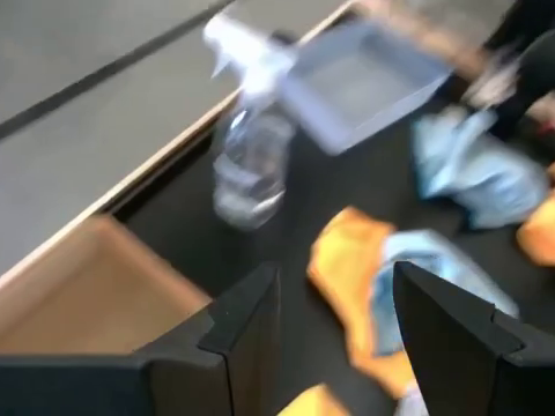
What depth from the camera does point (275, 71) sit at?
12.71 inches

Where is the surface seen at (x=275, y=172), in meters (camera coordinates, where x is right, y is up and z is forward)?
(-0.001, 0.041, 0.437)

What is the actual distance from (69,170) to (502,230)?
1.50 metres

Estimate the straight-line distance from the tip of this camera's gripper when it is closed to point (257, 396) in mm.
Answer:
42

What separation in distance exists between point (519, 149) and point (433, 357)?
712 millimetres

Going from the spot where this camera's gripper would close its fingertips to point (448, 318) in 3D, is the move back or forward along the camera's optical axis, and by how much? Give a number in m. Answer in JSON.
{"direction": "back", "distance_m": 0.037}

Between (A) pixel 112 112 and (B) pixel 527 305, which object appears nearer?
(B) pixel 527 305

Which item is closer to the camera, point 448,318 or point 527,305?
point 448,318

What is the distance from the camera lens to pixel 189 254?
0.49 meters

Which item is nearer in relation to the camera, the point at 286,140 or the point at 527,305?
the point at 286,140

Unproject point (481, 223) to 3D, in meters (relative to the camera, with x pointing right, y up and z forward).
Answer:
(0.310, -0.024, 0.547)

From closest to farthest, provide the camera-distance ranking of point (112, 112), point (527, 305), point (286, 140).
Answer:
point (286, 140) < point (527, 305) < point (112, 112)

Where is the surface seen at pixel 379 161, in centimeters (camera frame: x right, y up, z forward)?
(16.6, 7.6, 59.8)

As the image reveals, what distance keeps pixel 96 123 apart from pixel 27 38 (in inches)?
25.32

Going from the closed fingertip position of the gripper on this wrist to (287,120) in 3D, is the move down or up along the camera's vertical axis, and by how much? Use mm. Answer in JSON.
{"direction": "up", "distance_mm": 114}

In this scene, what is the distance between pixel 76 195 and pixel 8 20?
111.1 cm

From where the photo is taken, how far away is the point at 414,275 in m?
0.09

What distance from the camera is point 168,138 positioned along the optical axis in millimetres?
1630

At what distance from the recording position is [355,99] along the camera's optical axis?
654 mm

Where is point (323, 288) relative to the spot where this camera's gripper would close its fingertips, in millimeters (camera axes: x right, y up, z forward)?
(38, -77, 344)

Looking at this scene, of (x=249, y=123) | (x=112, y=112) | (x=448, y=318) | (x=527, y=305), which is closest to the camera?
(x=448, y=318)

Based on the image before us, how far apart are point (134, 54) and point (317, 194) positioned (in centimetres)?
168.9

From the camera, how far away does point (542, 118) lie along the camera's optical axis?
2.228 ft

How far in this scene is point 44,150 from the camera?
154.4 cm

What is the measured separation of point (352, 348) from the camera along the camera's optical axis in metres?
0.44

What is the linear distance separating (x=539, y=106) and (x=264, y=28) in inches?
67.88

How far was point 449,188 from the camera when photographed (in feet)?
1.81
